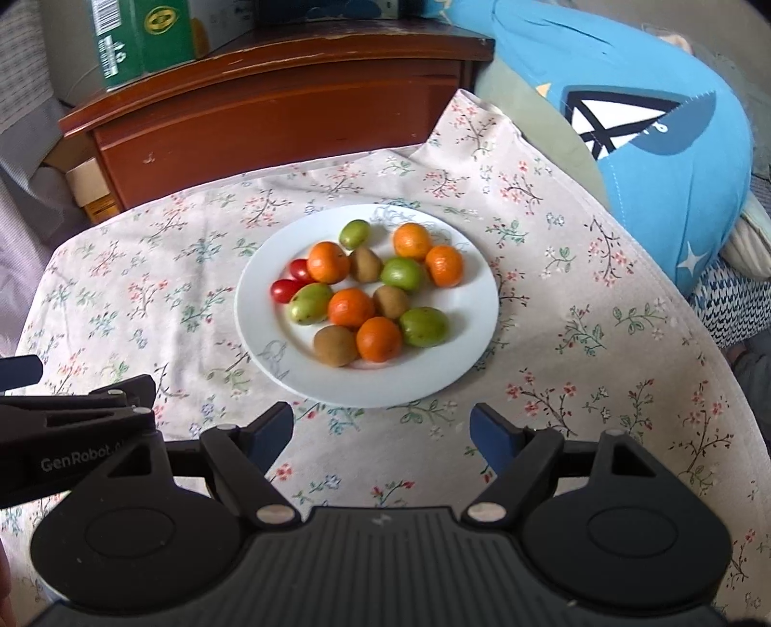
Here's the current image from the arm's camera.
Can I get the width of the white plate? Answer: 203 mm.
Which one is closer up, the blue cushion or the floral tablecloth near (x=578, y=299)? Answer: The blue cushion.
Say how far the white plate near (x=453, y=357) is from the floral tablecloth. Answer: 121 mm.
